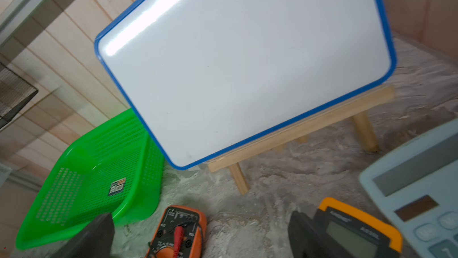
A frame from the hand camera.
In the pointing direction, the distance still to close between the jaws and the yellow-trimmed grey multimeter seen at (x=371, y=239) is 6 cm.
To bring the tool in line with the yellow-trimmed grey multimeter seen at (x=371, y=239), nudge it right.
